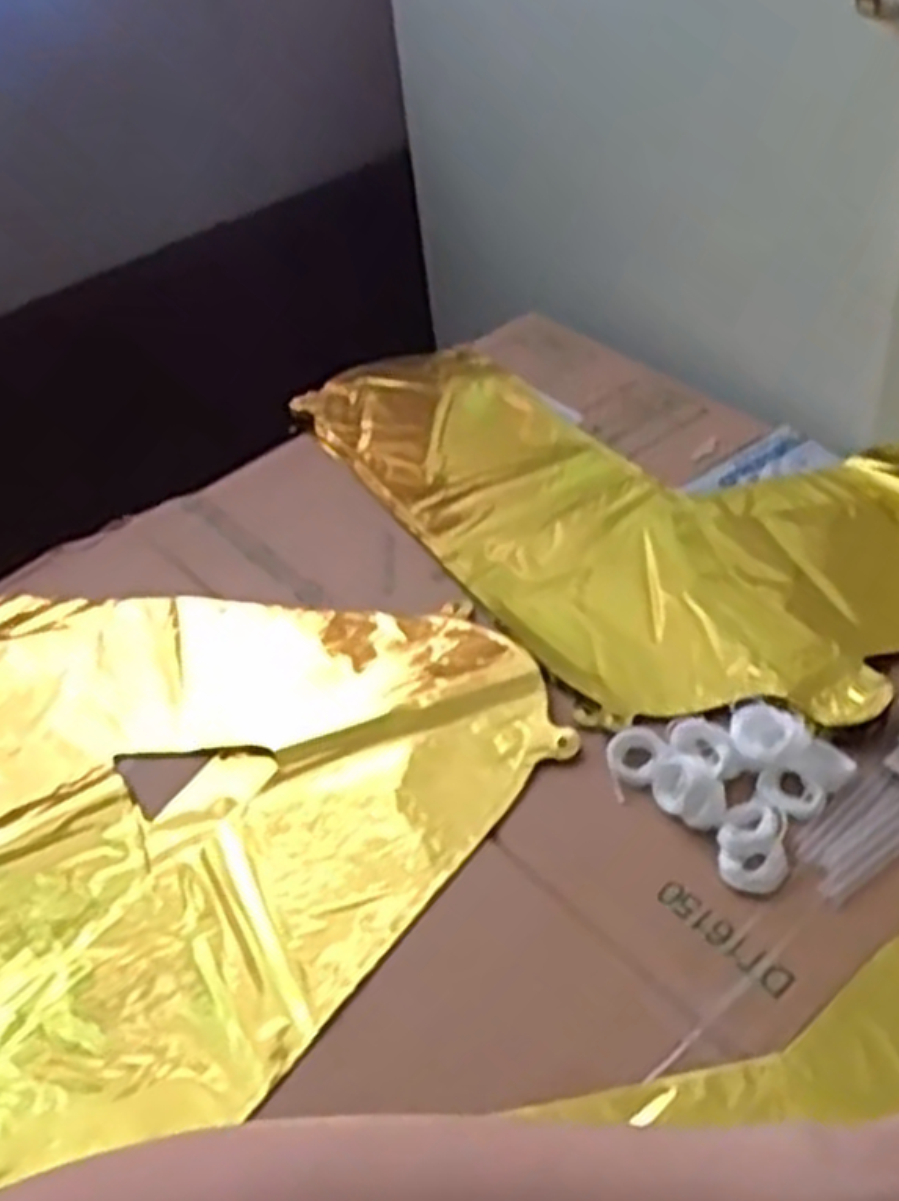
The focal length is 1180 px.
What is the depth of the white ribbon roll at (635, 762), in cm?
51.9
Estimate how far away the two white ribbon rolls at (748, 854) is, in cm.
48.8
